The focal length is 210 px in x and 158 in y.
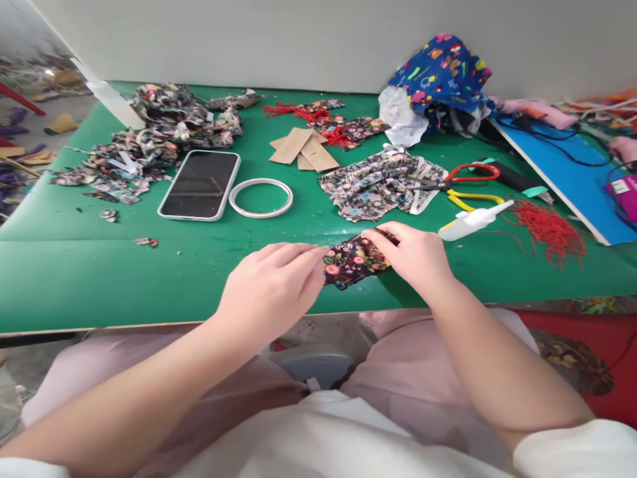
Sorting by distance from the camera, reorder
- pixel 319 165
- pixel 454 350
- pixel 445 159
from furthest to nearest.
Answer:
1. pixel 445 159
2. pixel 319 165
3. pixel 454 350

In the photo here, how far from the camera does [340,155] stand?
0.357m

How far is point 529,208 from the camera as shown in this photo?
322mm

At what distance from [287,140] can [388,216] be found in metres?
0.240

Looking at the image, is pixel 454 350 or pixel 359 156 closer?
pixel 454 350

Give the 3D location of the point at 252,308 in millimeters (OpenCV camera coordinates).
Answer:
(-47, 66, 151)

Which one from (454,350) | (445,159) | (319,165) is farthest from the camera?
(445,159)

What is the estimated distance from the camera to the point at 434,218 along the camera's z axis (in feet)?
1.011

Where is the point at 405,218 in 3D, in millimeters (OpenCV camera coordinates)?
(129, -40, 302)

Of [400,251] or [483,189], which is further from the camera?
[483,189]

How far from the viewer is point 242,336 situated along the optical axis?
151mm

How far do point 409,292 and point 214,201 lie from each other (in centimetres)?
29.2

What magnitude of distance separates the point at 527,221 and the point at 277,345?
0.935m

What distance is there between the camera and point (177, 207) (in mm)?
278

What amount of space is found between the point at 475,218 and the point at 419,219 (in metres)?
0.079

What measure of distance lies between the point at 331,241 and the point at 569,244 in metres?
0.361

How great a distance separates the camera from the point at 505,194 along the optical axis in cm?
34.0

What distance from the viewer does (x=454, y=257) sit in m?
0.279

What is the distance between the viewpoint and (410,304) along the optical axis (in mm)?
241

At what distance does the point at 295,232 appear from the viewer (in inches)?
11.10

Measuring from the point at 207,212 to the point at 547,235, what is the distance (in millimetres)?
491

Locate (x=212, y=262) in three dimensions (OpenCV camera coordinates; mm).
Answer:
(-125, 37, 254)
